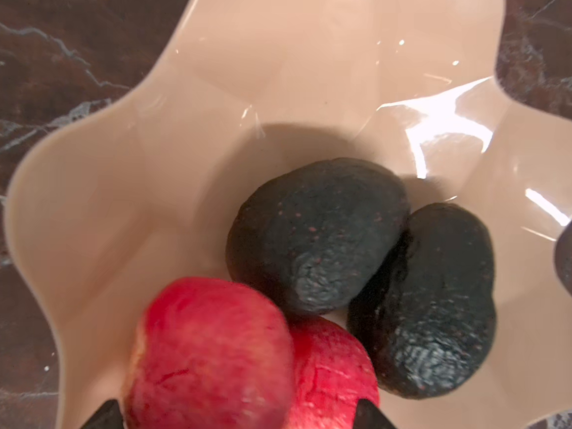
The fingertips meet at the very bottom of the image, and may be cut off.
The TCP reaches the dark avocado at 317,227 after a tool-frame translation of 1.2 inches right, 1.3 inches up and 1.9 inches forward.
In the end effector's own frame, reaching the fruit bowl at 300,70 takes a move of 1.1 inches right, 3.2 inches up and 3.8 inches forward.
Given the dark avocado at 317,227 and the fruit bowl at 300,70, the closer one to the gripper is the dark avocado.
